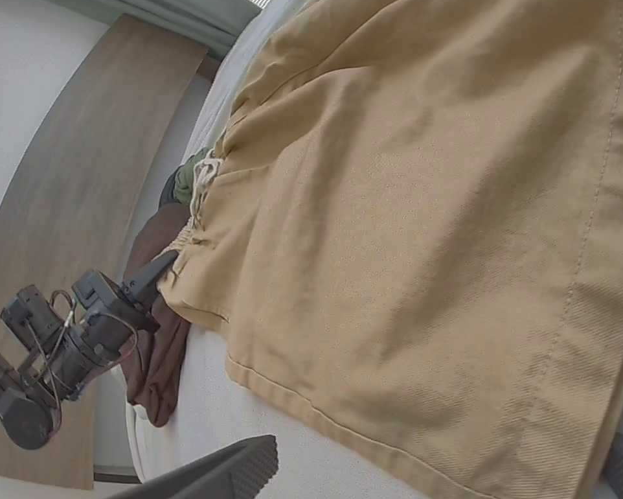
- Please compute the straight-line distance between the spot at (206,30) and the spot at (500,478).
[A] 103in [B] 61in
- [B] 61in
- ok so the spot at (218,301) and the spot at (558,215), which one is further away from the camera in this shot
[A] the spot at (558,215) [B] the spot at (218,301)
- [B] the spot at (218,301)
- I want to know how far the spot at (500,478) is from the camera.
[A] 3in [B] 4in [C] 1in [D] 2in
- [A] 3in
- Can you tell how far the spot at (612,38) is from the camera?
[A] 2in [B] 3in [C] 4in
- [B] 3in
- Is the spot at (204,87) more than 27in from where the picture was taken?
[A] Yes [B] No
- [A] Yes
